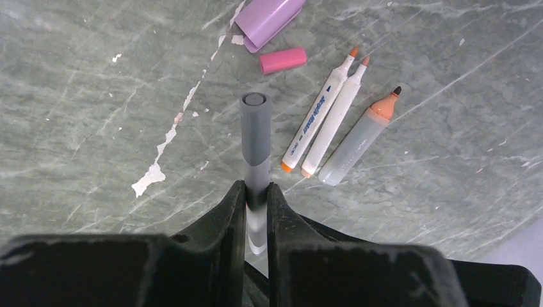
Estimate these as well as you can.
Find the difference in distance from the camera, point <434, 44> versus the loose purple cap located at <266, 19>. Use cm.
Approx. 5.9cm.
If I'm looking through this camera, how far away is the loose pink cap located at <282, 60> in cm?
Approx. 18.1cm.
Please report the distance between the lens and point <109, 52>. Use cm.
Approx. 16.2cm.
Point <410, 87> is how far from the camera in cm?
Approx. 23.1cm.
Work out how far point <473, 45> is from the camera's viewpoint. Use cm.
Approx. 22.2cm.
